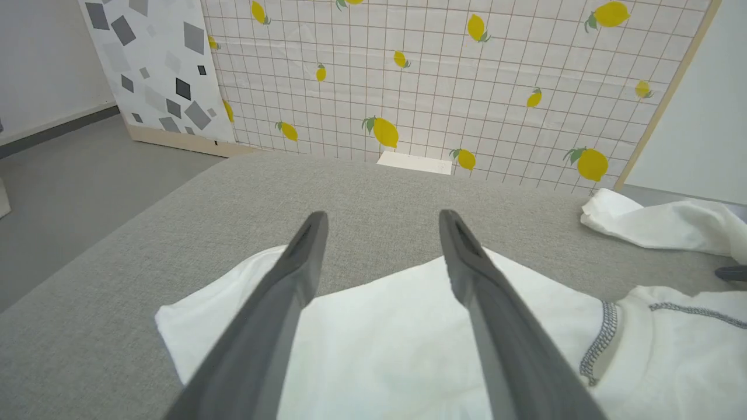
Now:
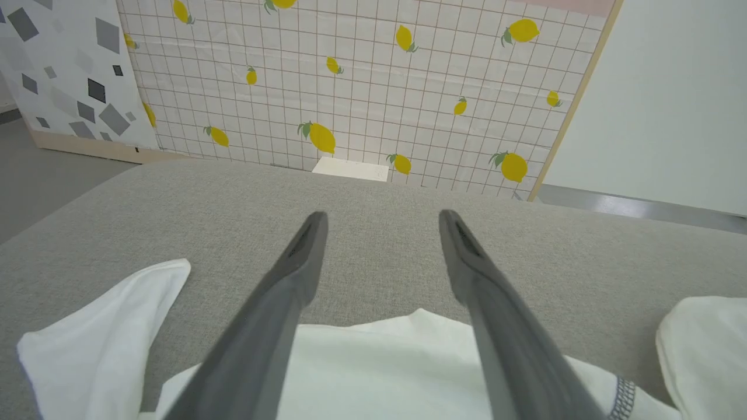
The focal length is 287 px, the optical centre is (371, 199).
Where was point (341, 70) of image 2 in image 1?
[408, 63]
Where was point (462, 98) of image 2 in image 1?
[537, 89]
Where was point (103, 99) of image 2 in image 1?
[188, 97]
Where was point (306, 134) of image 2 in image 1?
[369, 129]
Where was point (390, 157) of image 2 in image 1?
[453, 152]
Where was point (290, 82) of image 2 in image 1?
[357, 77]
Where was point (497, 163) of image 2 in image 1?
[573, 160]
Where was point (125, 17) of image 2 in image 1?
[209, 20]
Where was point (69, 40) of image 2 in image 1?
[160, 43]
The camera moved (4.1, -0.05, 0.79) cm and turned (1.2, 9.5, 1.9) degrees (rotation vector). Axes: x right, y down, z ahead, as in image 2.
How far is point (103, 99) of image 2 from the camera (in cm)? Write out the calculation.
In image 1: (188, 97)
Lens distortion: too large to triangulate
Estimated depth ≈ 87.7 cm
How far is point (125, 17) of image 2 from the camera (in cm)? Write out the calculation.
In image 1: (209, 20)
Lens distortion: too large to triangulate
Estimated depth ≈ 73.8 cm
